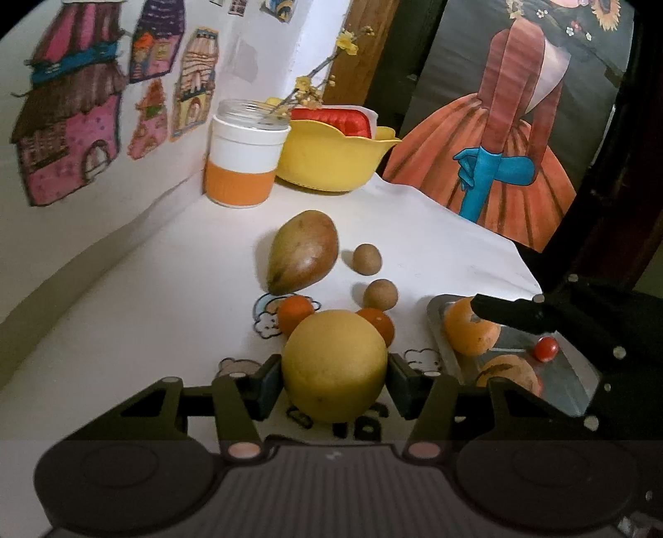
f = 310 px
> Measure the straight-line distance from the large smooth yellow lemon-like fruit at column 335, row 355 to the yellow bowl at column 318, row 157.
11.3 in
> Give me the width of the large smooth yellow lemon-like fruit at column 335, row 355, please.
1.9 in
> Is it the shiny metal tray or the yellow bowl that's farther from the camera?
the yellow bowl
